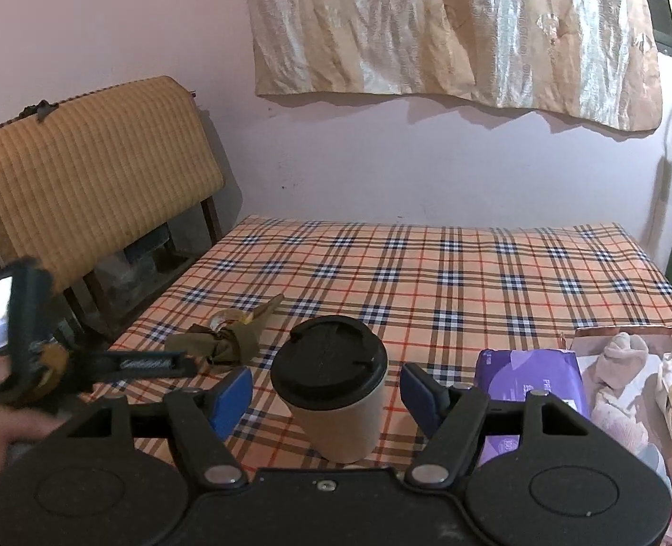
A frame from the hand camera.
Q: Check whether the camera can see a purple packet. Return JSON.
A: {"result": true}
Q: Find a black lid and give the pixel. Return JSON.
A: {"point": [331, 391]}
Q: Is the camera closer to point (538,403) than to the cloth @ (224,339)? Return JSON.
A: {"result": true}
